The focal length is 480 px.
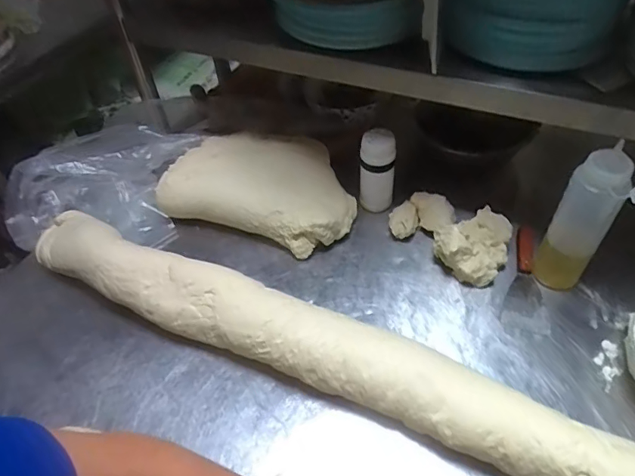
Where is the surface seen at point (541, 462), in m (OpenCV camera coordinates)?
(0.257, 0.258, 0.552)

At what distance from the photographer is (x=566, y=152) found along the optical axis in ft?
3.109

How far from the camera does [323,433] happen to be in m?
0.667

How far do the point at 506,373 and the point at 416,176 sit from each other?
467 mm

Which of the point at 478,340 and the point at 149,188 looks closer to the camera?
the point at 478,340

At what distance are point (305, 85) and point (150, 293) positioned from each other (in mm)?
582

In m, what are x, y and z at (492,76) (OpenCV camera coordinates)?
(0.261, -0.241, 0.718)

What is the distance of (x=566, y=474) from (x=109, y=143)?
0.958 meters

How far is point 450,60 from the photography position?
707 mm

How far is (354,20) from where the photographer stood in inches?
29.24

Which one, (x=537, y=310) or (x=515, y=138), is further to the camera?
(x=515, y=138)

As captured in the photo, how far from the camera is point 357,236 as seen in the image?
0.912 meters

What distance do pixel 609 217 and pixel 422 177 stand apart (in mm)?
403

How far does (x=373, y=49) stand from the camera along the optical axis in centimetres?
81.9

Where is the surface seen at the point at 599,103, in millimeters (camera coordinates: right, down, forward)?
(388, -185, 661)

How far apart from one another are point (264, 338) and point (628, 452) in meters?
0.464

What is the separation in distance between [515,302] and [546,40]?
1.312ft

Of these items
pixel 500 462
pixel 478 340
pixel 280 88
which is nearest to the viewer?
pixel 500 462

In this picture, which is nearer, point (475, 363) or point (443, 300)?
point (475, 363)

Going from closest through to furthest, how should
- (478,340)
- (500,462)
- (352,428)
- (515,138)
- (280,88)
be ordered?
1. (500,462)
2. (352,428)
3. (478,340)
4. (515,138)
5. (280,88)

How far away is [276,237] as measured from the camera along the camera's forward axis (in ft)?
2.871

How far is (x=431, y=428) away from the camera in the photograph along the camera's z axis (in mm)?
607

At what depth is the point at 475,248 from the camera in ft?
2.619
